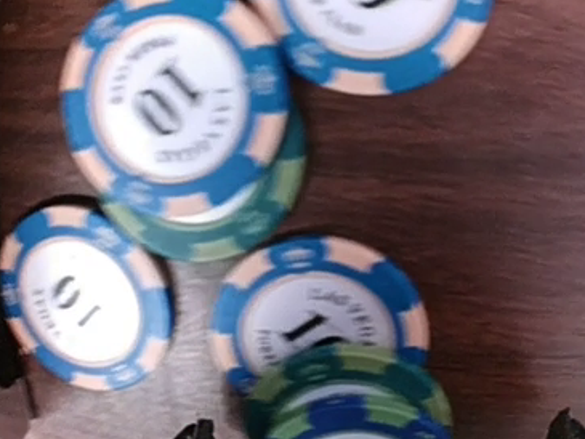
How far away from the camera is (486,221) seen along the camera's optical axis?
9.2cm

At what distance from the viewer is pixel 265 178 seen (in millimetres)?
91

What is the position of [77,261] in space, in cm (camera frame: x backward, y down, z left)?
(-10.1, 0.9, 4.2)

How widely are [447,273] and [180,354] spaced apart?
0.179ft

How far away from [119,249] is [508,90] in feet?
0.249

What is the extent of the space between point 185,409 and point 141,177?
0.051 m

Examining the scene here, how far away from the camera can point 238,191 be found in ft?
0.296

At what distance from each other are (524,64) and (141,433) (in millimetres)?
109

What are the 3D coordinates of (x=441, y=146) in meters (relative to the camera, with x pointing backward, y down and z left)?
(-0.089, -0.012, -0.025)

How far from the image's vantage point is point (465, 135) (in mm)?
88

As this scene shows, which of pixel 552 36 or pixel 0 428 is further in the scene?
pixel 0 428

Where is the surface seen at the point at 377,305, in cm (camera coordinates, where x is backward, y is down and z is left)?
(-9.5, 1.5, -1.5)

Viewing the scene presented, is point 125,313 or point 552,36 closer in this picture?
point 552,36

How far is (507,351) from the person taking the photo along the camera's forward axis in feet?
0.321

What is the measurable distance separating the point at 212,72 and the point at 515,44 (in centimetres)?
5.1

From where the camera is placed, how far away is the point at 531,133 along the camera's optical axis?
8.7cm

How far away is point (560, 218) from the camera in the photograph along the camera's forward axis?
9.0 centimetres

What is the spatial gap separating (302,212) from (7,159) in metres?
0.061

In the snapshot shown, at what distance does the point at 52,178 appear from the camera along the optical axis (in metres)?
0.101

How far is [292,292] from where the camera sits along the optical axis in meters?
0.097
